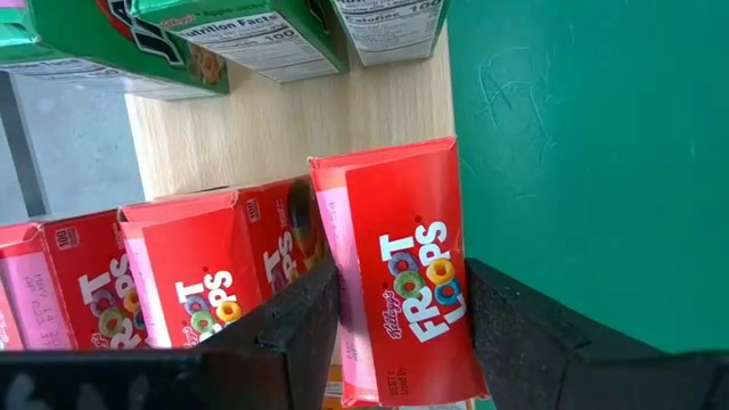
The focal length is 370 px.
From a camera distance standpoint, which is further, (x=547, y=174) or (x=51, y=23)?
(x=547, y=174)

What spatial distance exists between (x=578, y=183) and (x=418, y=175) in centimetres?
20.4

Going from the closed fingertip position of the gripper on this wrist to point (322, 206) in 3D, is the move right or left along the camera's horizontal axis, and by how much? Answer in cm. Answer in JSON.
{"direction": "left", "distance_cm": 2.2}

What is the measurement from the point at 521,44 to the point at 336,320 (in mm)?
224

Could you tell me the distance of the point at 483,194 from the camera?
0.844ft

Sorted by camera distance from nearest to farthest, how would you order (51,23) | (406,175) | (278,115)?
(406,175) < (51,23) < (278,115)

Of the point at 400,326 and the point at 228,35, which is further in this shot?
the point at 228,35

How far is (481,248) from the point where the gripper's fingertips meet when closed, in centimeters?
17.0

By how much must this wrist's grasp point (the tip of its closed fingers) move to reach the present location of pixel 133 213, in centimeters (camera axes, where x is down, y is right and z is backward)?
(-1.8, -8.0, 0.0)

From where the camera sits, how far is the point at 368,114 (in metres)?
0.213

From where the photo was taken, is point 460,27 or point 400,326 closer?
point 400,326

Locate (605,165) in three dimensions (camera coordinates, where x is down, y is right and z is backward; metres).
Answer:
(-0.029, 0.159, -0.245)

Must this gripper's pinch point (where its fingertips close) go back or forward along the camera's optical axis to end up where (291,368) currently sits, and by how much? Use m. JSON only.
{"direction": "back", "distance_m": 0.049}

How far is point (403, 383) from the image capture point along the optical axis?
99 mm

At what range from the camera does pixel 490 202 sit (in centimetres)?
25.8

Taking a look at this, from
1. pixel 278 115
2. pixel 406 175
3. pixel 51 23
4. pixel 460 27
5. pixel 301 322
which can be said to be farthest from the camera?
pixel 460 27

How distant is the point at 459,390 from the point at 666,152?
23.7 centimetres

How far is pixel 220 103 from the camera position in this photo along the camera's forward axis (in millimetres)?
223

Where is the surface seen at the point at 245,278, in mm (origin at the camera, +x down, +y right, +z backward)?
(21, -36, -108)

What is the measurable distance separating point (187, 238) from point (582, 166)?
0.802ft

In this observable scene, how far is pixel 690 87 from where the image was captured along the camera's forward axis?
9.09 inches

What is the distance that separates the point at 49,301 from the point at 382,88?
17.5 cm

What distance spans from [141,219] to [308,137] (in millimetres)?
125

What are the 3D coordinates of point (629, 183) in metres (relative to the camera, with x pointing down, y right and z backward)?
(-0.017, 0.175, -0.245)

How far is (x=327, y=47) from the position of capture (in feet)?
0.523

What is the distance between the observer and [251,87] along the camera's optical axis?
8.61 inches

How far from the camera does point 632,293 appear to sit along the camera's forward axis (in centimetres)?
25.6
